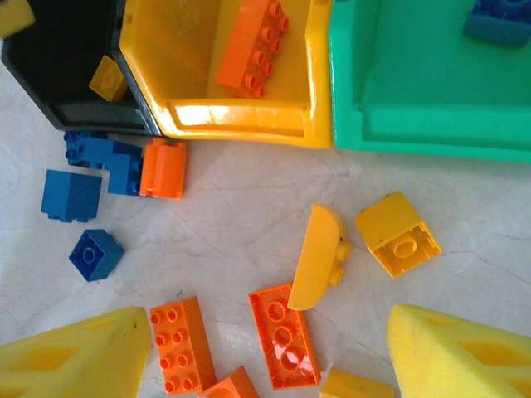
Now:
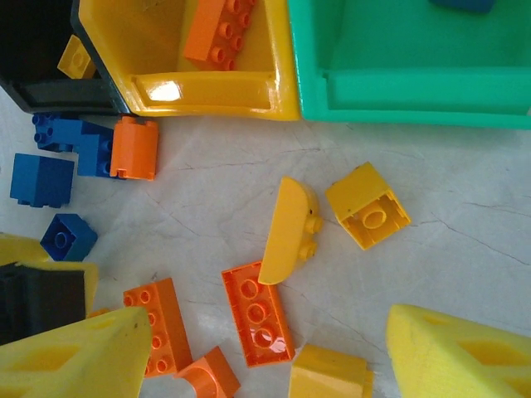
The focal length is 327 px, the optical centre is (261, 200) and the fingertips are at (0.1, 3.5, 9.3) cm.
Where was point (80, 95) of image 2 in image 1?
[113, 116]
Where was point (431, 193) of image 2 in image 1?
[461, 223]
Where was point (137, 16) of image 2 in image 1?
[171, 43]
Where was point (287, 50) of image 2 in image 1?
[324, 84]
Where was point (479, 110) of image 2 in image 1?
[517, 148]
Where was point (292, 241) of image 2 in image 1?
[322, 268]
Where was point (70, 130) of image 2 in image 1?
[102, 149]
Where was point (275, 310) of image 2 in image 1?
[301, 333]
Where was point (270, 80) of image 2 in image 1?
[305, 111]
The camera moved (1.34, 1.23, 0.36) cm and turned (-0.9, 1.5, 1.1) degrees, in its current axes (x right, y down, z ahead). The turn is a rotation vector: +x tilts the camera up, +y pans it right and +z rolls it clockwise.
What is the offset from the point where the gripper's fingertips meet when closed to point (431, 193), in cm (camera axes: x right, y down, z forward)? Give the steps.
In image 1: (461, 223)
Lens distortion: small
Without the rotation = (461, 223) rotated by (0.9, -1.5, -1.1) degrees = (450, 214)
Parallax in y = 214 - 193 = 21 px
Pixels from centre = 214 - 200 = 14 px
Depth = (focal length × move down - pixels from centre × move ahead) / parallax = (327 × 1.23 - 14 × 0.36) / 21 = (402.21 - 5.04) / 21 = 397.17 / 21 = 18.9 cm
Right of the camera = (x - centre x) × depth / focal length = (431 - 261) × 18.9 / 327 = 9.8 cm
Down from the camera = (y - centre y) × depth / focal length = (193 - 200) × 18.9 / 327 = -0.4 cm
Offset = (right, down, depth) - fingertips = (9.8, -0.4, 18.9) - (0.1, 3.5, 9.3) = (9.7, -3.9, 9.6) cm
Is that point where the fingertips would close? no
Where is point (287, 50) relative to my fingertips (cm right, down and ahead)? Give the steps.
In image 1: (324, 84)
Lens distortion: small
Without the rotation = (324, 84) rotated by (0.9, -1.5, -1.1) degrees = (313, 78)
Parallax in y = 78 - 50 = 28 px
Pixels from centre = 78 - 200 = -122 px
Depth = (focal length × move down - pixels from centre × move ahead) / parallax = (327 × 1.23 - (-122) × 0.36) / 28 = (402.21 - (-43.92)) / 28 = 446.13 / 28 = 15.9 cm
Right of the camera = (x - centre x) × depth / focal length = (287 - 261) × 15.9 / 327 = 1.3 cm
Down from the camera = (y - centre y) × depth / focal length = (50 - 200) × 15.9 / 327 = -7.3 cm
Offset = (right, down, depth) - fingertips = (1.3, -7.3, 15.9) - (0.1, 3.5, 9.3) = (1.2, -10.8, 6.6) cm
Is that point where the fingertips would close? no
